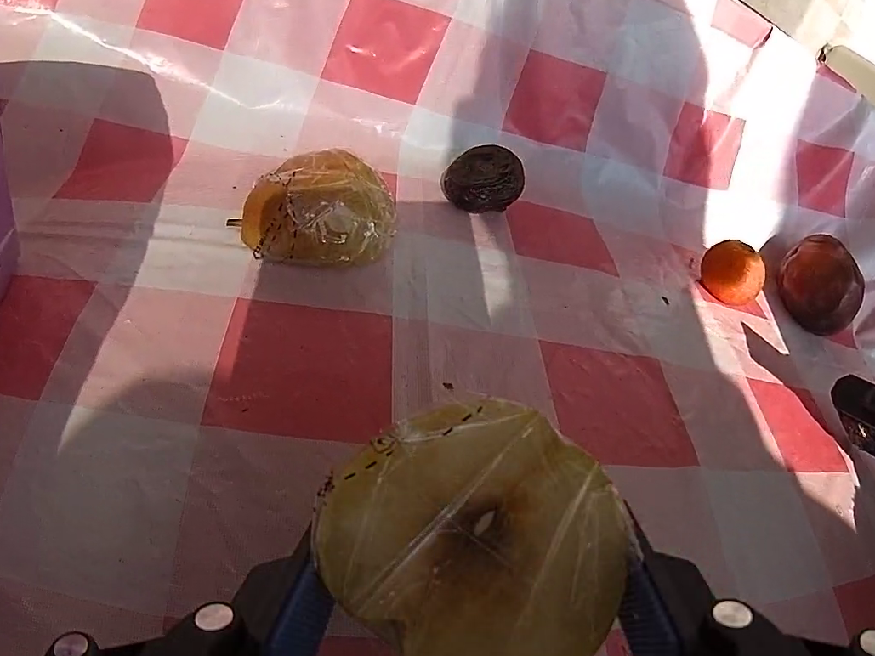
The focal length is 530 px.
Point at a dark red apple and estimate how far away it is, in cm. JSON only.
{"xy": [823, 283], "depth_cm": 27.0}
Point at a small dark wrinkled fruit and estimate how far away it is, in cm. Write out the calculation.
Position in the image: (483, 177)
Edge pixels: (440, 178), (525, 178)
Size in the image = 525 − 440 = 85 px
Real size ≈ 4.0 cm
Distance from the camera = focal length × real size / size in the image = 530 × 4.0 / 85 = 24.9 cm
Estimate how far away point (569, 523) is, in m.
0.097
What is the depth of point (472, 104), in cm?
26.7
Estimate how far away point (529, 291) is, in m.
0.219
